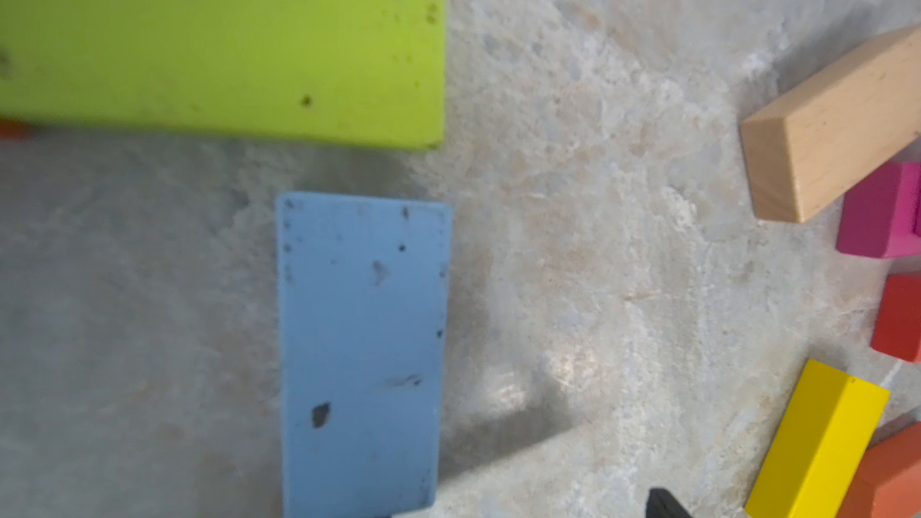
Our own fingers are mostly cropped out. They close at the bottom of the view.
How much lateral travel brings the tool tip in line with the yellow block located at (x=838, y=403)?
[A] 110 millimeters to the left
[B] 110 millimeters to the right
Answer: B
aligned with the light blue block located at (x=363, y=250) within 30 millimeters?
[A] Yes
[B] No
Answer: B
Say how far the tool tip is from the orange block located at (x=902, y=480).
[A] 276 millimeters
[B] 76 millimeters
[C] 180 millimeters
[D] 117 millimeters
Answer: C
how far in front of the tool tip is the yellow block located at (x=838, y=403), along the approach
[A] 19 millimeters
[B] 41 millimeters
Answer: B
